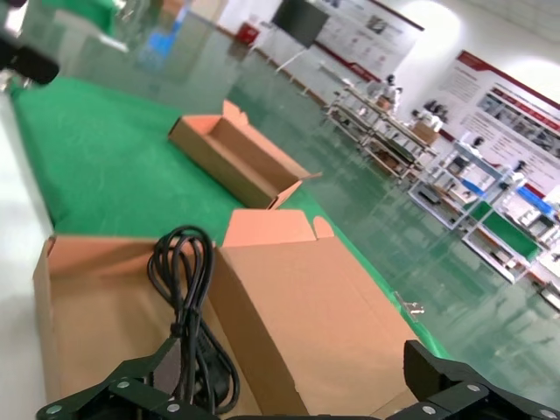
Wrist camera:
Query: How far does the camera sit from pixel x=386, y=92?
Result: 18.6 feet.
Query: Do you have the box lid in sight? (yes/no)
Result: Yes.
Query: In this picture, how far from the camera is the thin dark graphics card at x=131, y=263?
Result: Not in frame.
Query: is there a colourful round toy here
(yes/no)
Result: No.
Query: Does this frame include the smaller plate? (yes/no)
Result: No.
